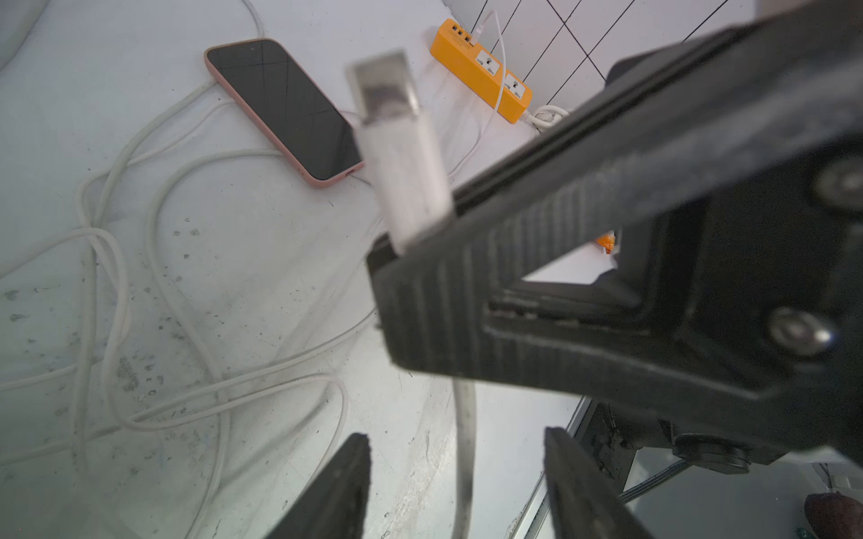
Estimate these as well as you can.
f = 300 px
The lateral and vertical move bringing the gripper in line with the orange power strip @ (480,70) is 0.05 metres right and 0.13 metres up.
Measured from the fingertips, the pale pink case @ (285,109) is 0.30 metres away.
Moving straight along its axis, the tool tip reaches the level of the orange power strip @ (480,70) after 0.42 metres.
